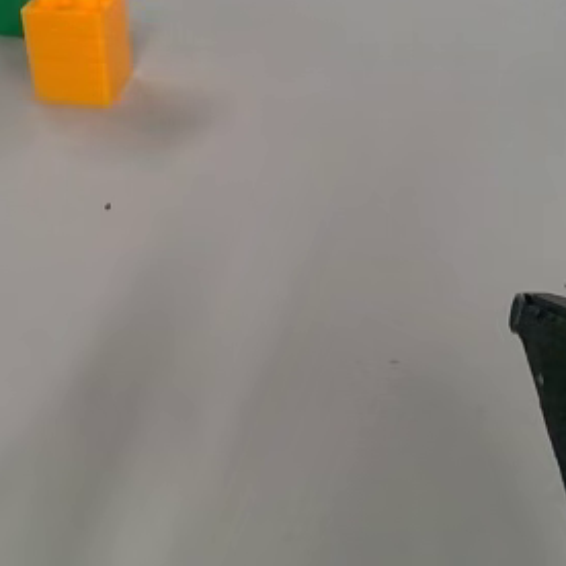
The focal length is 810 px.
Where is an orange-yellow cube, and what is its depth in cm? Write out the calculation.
Location: (76, 23)
Endpoints: (25, 39), (128, 39)
Apparent size = 128 - 25 = 103 px
Physical size ≈ 4.0 cm
Depth = focal length · physical size / apparent size = 810 · 4.0 / 103 = 31.5 cm
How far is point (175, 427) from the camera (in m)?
0.190
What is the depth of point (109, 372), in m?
0.205
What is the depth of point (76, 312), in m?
0.223
